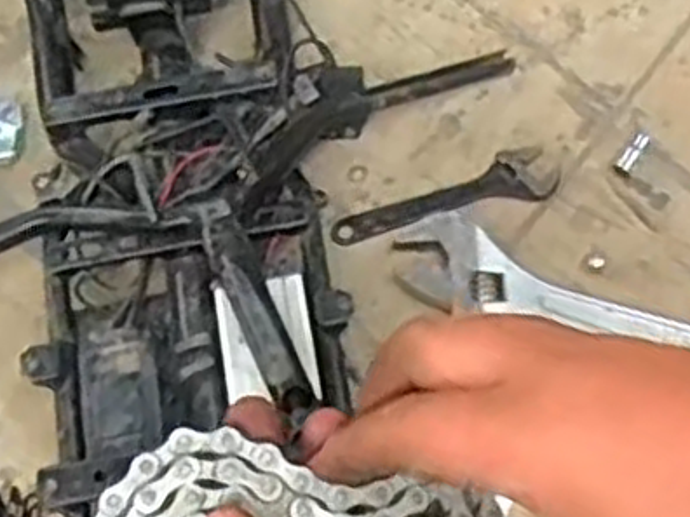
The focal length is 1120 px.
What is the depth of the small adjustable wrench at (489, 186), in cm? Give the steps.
Edge pixels: (334, 223), (559, 171)
True size across the line of sight ≈ 19.7 cm
Apparent size = sqrt((559 - 334)^2 + (223 - 171)^2) = 231 px
Distance = focal length * true size / apparent size = 1120 * 19.7 / 231 = 95.5 cm
